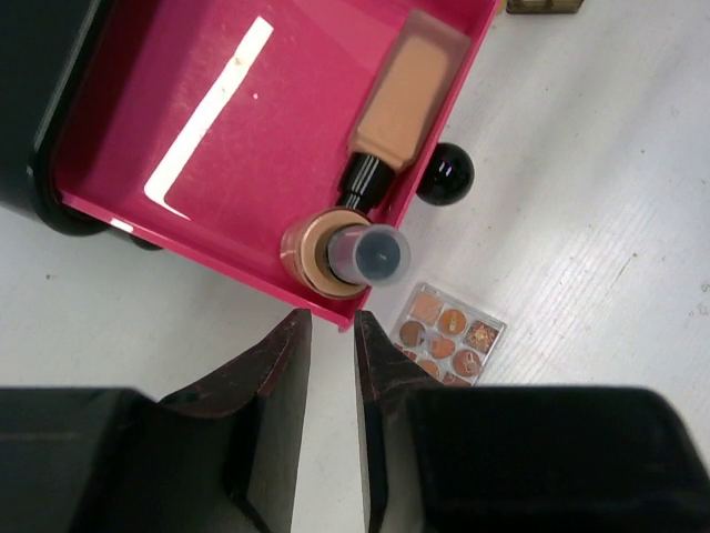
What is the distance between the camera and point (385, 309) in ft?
1.049

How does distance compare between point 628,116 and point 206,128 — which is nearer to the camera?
point 206,128

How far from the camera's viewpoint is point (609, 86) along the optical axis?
0.307 metres

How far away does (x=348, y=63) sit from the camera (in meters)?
0.222

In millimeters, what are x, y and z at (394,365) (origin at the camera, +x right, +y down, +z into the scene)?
(10, 20, 94)

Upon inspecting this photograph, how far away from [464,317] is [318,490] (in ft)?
0.542

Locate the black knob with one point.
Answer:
[444,174]

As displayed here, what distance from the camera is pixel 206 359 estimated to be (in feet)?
1.108

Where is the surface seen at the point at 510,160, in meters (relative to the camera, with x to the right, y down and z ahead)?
(0.119, -0.080, 0.314)

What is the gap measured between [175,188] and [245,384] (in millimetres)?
159

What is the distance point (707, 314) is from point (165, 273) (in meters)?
0.391

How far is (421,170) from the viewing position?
18.6 centimetres

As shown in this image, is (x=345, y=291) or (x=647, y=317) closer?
(x=345, y=291)

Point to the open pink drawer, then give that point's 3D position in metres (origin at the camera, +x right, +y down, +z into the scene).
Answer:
(212, 133), at (-0.067, -0.068, 0.216)

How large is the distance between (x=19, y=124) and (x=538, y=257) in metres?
0.300

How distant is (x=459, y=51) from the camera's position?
200 millimetres

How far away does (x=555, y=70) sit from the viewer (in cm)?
31.4

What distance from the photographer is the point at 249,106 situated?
0.715ft
